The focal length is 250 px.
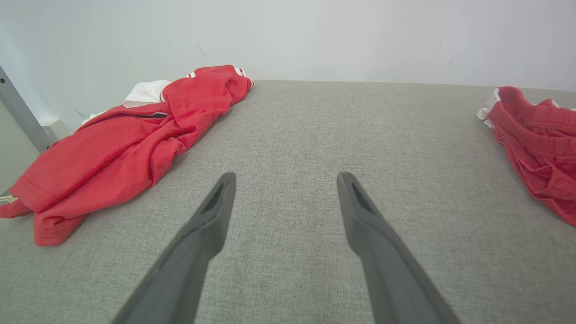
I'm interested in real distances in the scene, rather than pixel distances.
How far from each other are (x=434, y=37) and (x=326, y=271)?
0.58 meters

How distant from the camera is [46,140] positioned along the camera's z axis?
726 millimetres

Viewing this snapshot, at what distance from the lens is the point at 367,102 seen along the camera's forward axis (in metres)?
0.35

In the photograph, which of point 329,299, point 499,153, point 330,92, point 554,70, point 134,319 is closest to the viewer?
point 134,319

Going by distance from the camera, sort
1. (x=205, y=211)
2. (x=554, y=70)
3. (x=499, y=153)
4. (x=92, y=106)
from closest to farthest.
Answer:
(x=205, y=211) < (x=499, y=153) < (x=554, y=70) < (x=92, y=106)

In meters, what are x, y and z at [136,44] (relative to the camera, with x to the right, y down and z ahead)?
(-0.381, -0.295, 0.613)

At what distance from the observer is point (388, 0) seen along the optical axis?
0.51 metres

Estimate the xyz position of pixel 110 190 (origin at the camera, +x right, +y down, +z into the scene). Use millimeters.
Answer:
(-156, 25, 210)

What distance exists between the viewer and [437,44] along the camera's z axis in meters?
0.54

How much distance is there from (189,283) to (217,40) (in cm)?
62.7

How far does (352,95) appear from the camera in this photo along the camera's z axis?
1.224ft

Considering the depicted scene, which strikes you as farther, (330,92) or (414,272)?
(330,92)

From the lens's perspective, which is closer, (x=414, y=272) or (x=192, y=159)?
(x=414, y=272)

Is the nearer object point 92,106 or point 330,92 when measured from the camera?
point 330,92

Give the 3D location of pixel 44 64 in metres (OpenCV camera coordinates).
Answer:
(-0.695, -0.279, 0.670)

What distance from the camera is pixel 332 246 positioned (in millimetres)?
180

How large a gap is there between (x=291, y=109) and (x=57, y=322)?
30.6 centimetres

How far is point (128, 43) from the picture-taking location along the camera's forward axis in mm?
613

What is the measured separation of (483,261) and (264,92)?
1.124ft

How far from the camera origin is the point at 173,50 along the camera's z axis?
23.99 inches

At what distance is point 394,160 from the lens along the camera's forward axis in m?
0.24

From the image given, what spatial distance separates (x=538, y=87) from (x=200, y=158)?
74.9 cm

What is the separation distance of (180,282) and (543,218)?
263 millimetres
